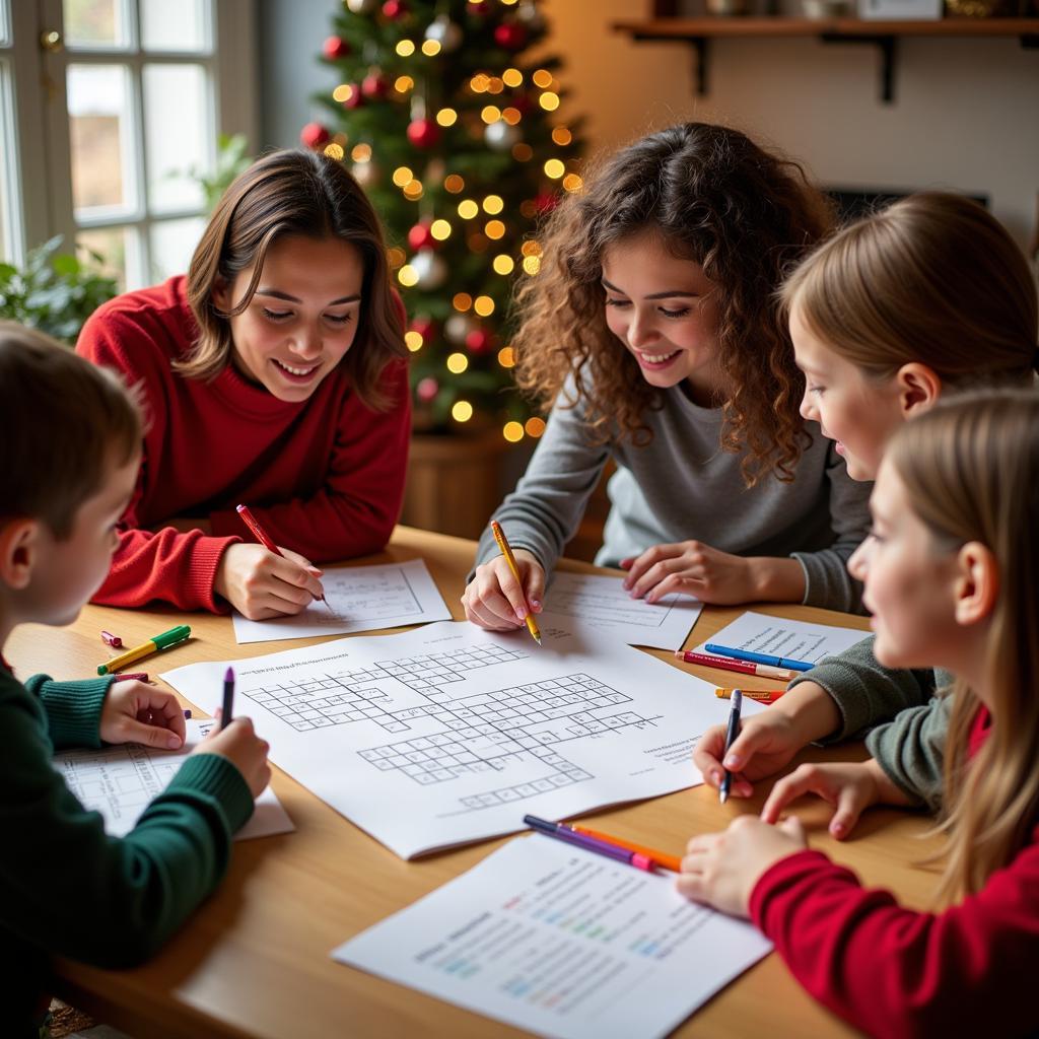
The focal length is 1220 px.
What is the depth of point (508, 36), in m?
3.078
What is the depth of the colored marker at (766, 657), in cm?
139.5
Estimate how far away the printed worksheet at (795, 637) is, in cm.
147.2
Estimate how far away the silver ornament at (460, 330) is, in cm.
319.3
